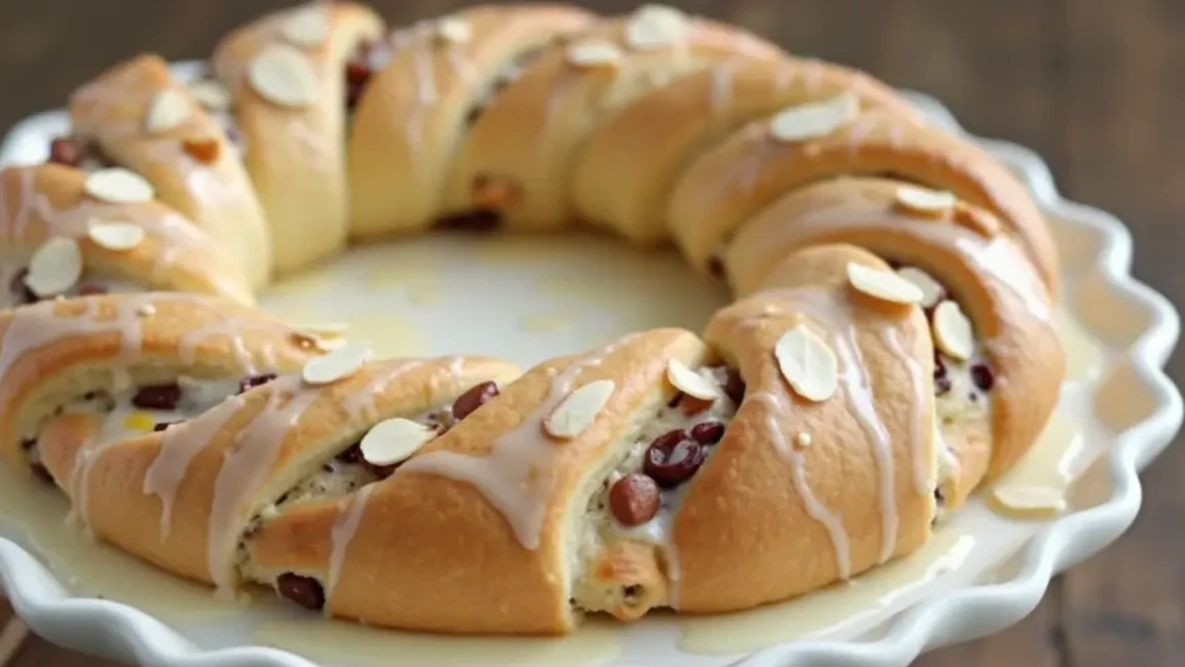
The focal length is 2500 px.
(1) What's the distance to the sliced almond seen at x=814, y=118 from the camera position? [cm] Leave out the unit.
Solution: 57.6
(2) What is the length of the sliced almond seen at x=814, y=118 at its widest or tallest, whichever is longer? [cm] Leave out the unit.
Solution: 2.1
